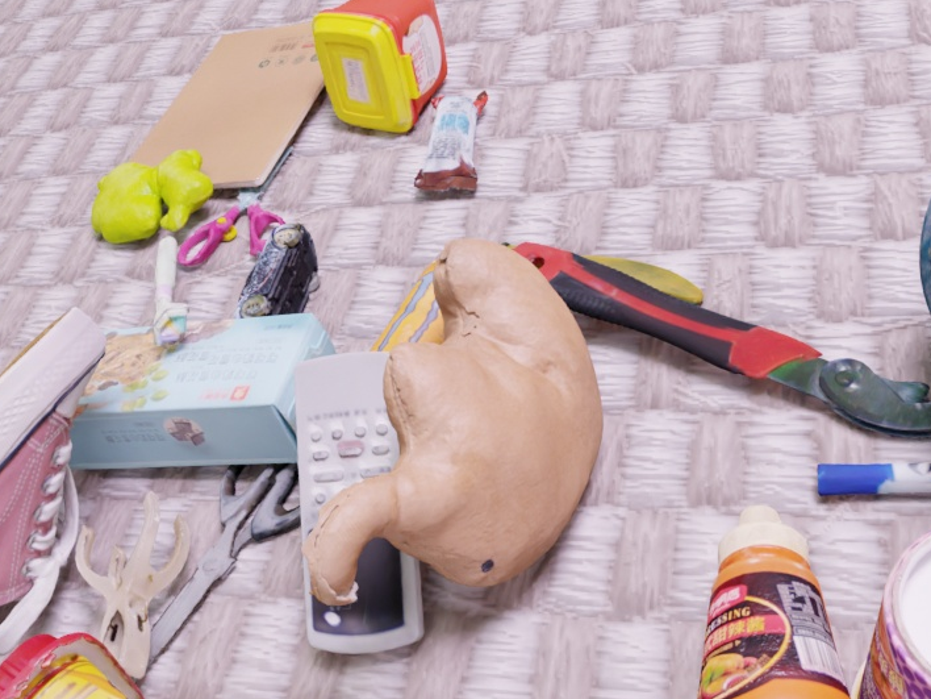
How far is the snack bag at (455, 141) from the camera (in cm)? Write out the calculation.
Edges: (456, 95), (444, 192)
Physical span ≈ 6.8 cm
Span in pixels = √((456 - 444)² + (192 - 95)²) = 98 px
Focal length ≈ 1210 px
Depth = focal length × physical span / span in pixels = 1210 × 6.8 / 98 = 84.0 cm
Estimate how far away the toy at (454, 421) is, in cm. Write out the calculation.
Edges: (498, 243), (336, 605)
Physical span ≈ 19.0 cm
Span in pixels = √((498 - 336)² + (605 - 243)²) = 397 px
Depth = focal length × physical span / span in pixels = 1210 × 19.0 / 397 = 57.9 cm
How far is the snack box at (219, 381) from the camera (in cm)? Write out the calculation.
Edges: (97, 364), (331, 354)
Physical span ≈ 13.8 cm
Span in pixels = √((331 - 97)² + (364 - 354)²) = 234 px
Depth = focal length × physical span / span in pixels = 1210 × 13.8 / 234 = 71.4 cm
